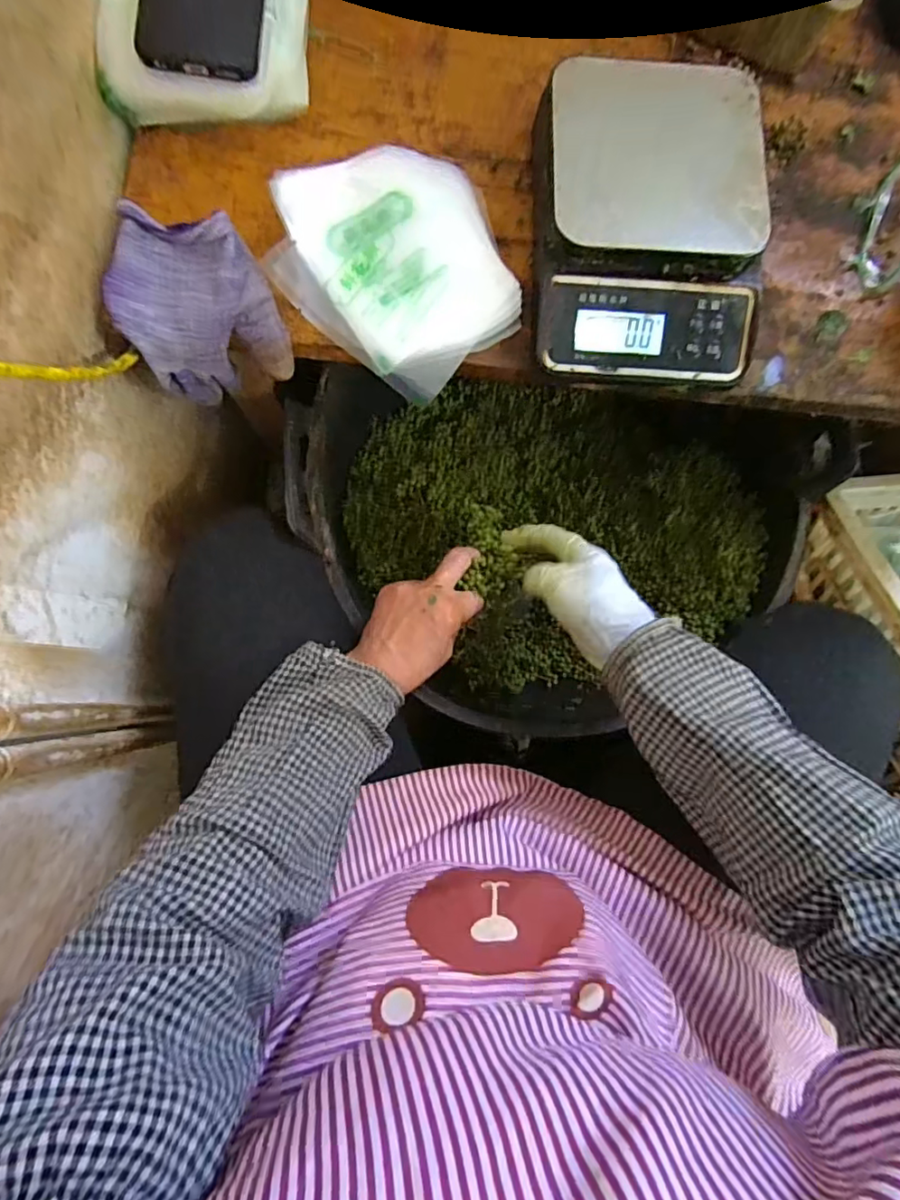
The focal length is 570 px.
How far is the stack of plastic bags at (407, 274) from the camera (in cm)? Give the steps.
Endpoints: (274, 175), (446, 385)
Physical size ≈ 19.0 cm
Size in the image = √((446 − 274)² + (385 − 175)²) = 271 px
Distance from the camera = focal length × physical size ÷ size in the image = 570 × 19.0 ÷ 271 = 40.0 cm
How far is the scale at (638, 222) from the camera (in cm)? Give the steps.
Endpoints: (651, 61), (651, 382)
Physical size ≈ 22.2 cm
Size in the image = 382 − 61 = 321 px
Distance from the camera = focal length × physical size ÷ size in the image = 570 × 22.2 ÷ 321 = 39.4 cm
